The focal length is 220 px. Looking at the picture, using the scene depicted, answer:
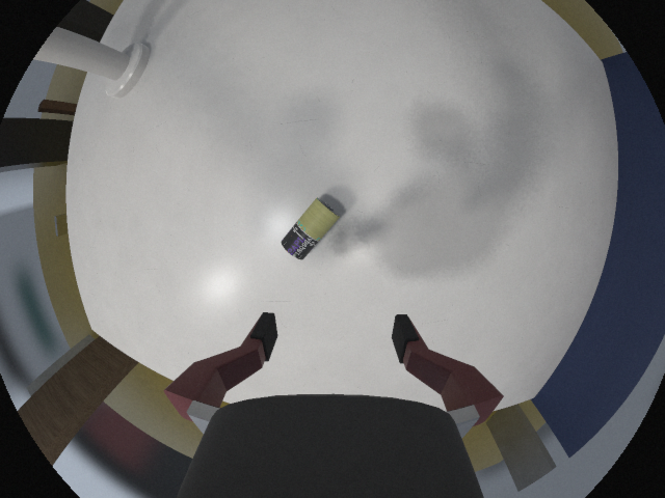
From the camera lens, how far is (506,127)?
165 millimetres

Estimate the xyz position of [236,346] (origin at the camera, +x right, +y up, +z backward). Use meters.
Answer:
(-0.123, -0.124, -0.246)

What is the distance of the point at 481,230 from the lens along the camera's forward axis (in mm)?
198

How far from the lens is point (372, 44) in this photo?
15.1cm

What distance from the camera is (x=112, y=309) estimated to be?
0.251m

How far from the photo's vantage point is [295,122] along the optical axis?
0.178m

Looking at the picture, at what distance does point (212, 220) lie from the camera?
20.4 centimetres

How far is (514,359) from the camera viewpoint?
0.250 m

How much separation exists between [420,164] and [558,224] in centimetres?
23.6

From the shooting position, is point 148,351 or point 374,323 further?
point 148,351

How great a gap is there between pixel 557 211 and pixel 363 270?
287mm

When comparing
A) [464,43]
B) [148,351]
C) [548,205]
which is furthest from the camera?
[148,351]

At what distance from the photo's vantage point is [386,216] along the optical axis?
7.81 inches

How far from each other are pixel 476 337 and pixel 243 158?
13.70 inches

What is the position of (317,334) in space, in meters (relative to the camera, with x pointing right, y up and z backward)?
(-0.017, -0.096, -0.235)

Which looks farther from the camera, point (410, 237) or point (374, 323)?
point (374, 323)

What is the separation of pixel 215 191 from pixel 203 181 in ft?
0.065
